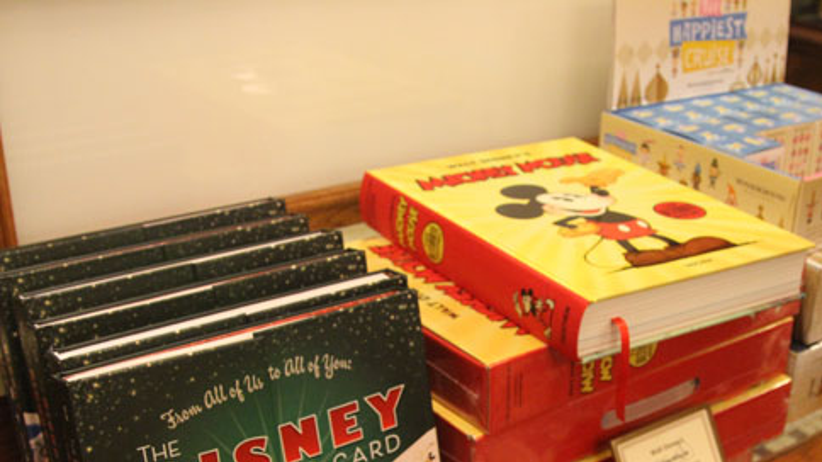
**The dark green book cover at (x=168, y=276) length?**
0.9 feet

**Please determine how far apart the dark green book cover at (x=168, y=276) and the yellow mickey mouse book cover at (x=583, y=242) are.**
1.2 feet

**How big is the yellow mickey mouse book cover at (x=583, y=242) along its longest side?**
1.3 feet

